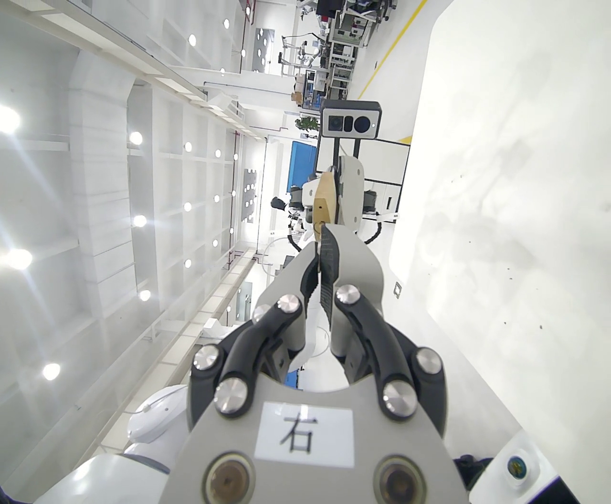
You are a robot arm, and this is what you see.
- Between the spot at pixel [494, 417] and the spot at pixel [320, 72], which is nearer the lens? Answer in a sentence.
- Checking the spot at pixel [320, 72] against the spot at pixel [494, 417], the one with less depth is the spot at pixel [494, 417].
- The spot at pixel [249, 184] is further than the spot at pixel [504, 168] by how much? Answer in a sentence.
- The front-to-back separation from the spot at pixel [504, 168] back to the spot at pixel [249, 184] is 6.34 m.
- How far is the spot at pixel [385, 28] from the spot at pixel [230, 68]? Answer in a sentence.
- distance from the spot at pixel [385, 28] to the spot at pixel [230, 68] is roughly 4.23 m
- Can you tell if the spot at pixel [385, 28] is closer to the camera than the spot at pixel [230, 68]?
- yes
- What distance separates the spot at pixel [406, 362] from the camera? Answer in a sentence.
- The depth of the spot at pixel [406, 362] is 0.07 m.
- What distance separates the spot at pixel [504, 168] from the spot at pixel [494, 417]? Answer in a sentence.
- Measured point to point, the spot at pixel [504, 168] and the spot at pixel [494, 417] are 1.18 m apart.
